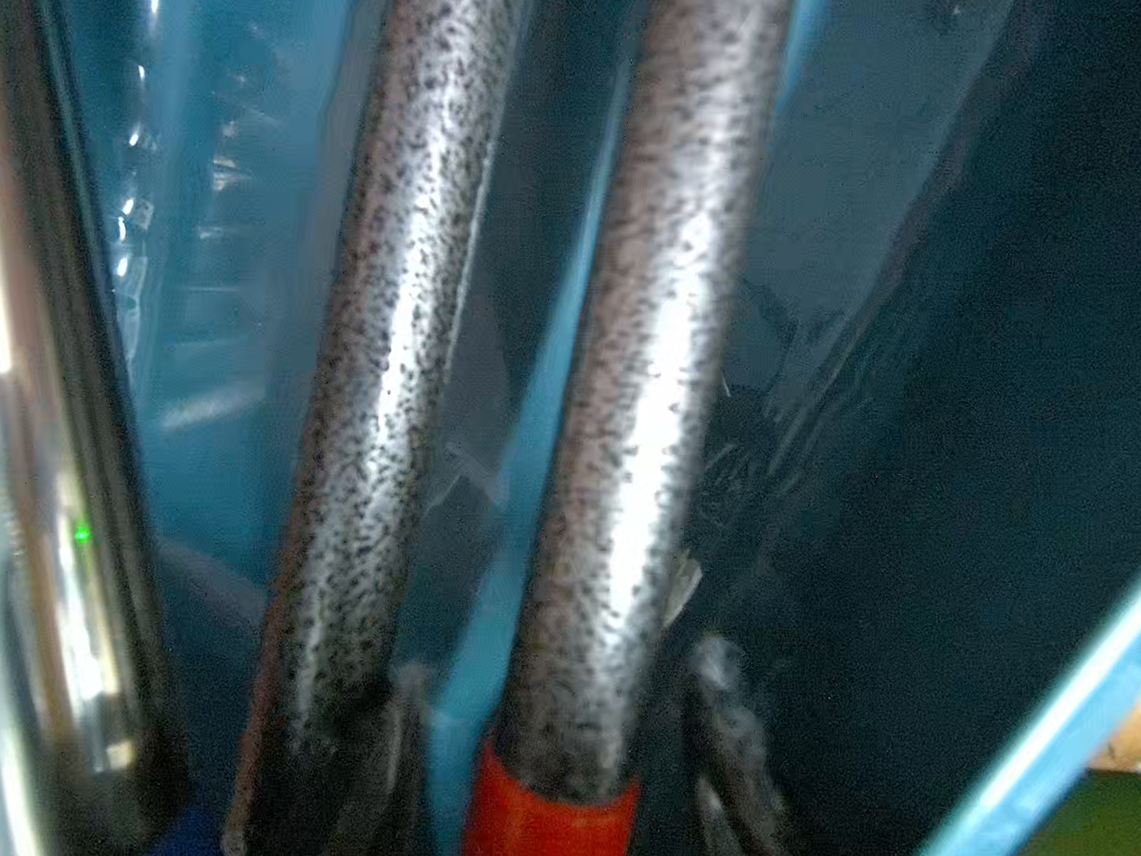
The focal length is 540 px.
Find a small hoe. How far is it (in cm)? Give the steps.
Location: (623, 409)
Endpoints: (571, 377), (713, 405)
Span in pixels = √((713 - 571)² + (405 - 377)²) = 145 px
Actual span ≈ 1.9 cm
Distance = focal length × actual span / span in pixels = 540 × 1.9 / 145 = 7.1 cm
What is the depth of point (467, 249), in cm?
8.8
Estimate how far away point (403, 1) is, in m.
0.081
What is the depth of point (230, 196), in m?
0.157
